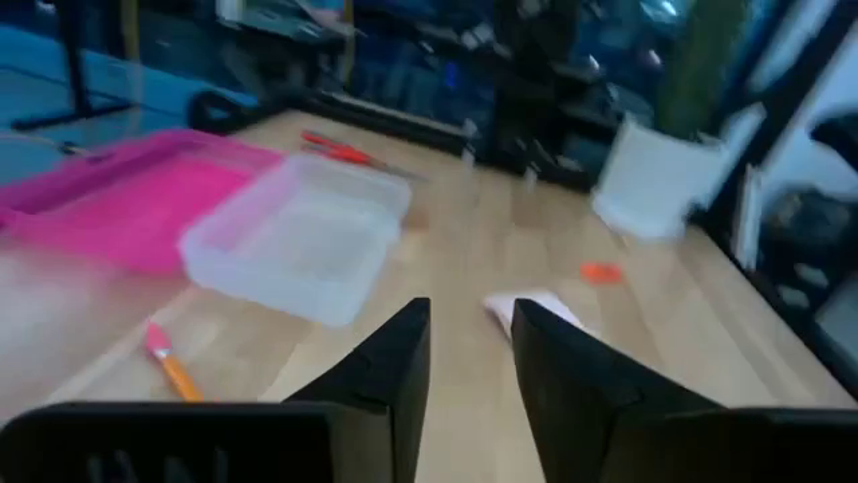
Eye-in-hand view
[INFO] end effector approach distance the orange pencil near column 158, row 346: 5.2 inches.
[INFO] tool-frame up/down offset to the orange pencil near column 158, row 346: Down 3.7 inches.
[INFO] fingertip-to-orange pencil near column 158, row 346 lateral offset: Left 7.1 inches.
